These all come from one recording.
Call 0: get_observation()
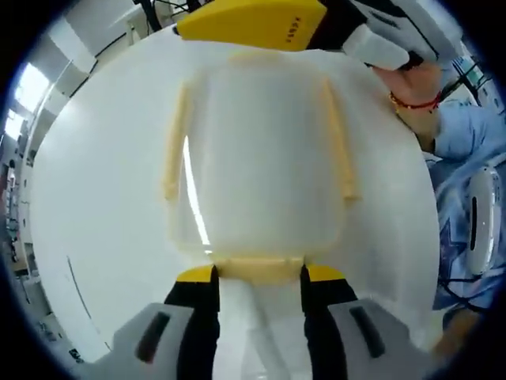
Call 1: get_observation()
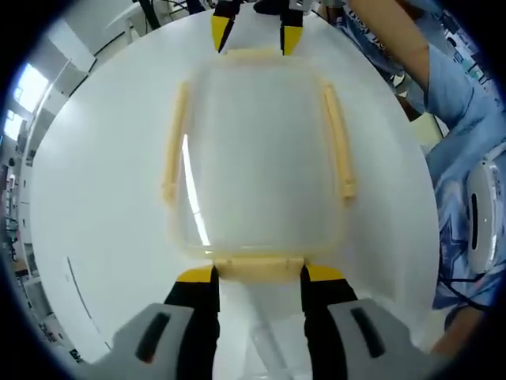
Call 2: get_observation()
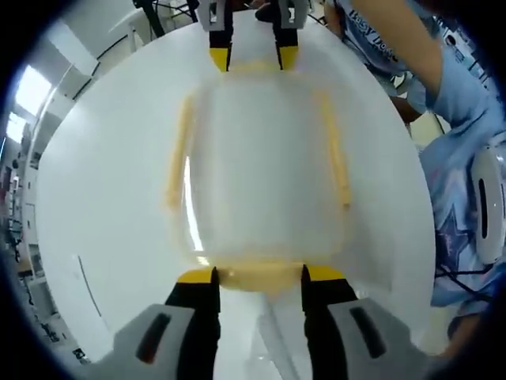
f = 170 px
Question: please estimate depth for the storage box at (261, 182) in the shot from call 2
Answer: 14.8cm

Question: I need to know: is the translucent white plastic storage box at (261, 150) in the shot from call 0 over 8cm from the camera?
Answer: yes

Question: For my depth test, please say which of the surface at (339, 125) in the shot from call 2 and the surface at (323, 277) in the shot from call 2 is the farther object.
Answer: the surface at (339, 125) in the shot from call 2

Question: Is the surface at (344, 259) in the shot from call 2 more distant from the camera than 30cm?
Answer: no

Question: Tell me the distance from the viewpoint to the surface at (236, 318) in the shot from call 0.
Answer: 11.3cm

